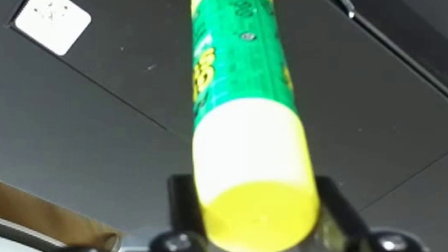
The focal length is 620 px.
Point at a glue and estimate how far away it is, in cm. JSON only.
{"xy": [244, 50], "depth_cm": 18.6}
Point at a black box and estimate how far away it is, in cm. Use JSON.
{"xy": [121, 2], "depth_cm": 25.7}
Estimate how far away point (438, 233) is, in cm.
43.0
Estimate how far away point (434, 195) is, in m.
0.407
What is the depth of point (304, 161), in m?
0.160
